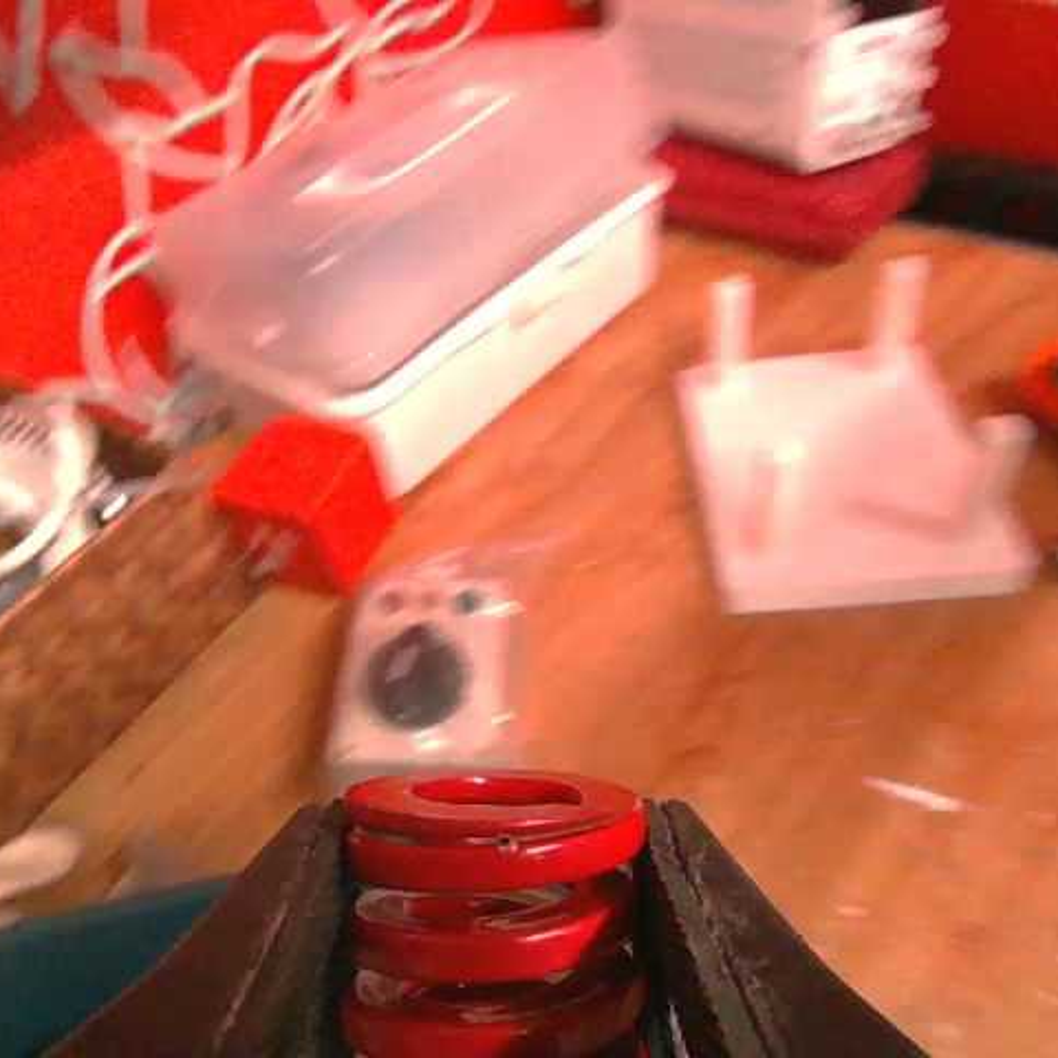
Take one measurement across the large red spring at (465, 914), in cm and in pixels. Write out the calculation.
Actual size ≈ 2.6 cm
Opposite edges: (353, 914), (633, 914)
Size in the image = 633 - 353 = 280 px
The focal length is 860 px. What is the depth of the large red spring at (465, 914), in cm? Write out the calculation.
Distance = focal length × actual size / size in the image = 860 × 2.6 / 280 = 8.0 cm
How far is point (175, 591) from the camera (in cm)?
35.5
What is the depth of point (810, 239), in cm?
53.2
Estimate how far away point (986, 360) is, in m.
0.456
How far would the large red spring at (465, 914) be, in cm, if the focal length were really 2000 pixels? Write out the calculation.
Distance = focal length × actual size / size in the image = 2000 × 2.6 / 280 = 18.6 cm
